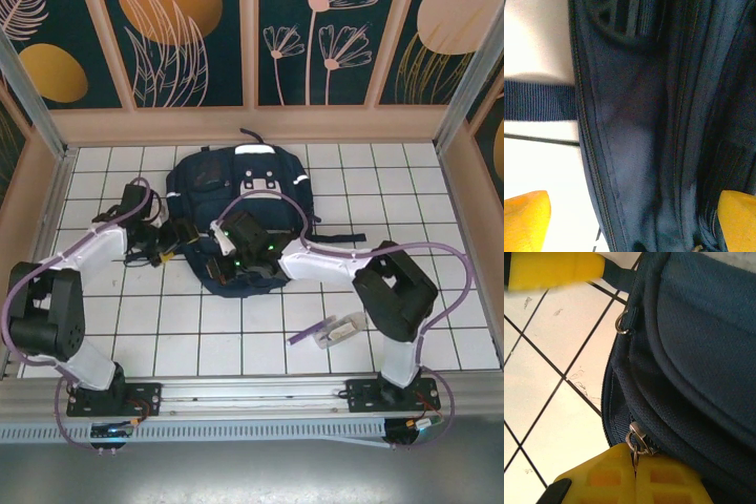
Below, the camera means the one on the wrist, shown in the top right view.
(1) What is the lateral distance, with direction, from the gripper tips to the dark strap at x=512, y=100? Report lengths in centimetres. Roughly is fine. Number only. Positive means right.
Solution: -7
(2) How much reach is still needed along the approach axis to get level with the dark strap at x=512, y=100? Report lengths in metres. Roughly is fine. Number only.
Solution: 0.04
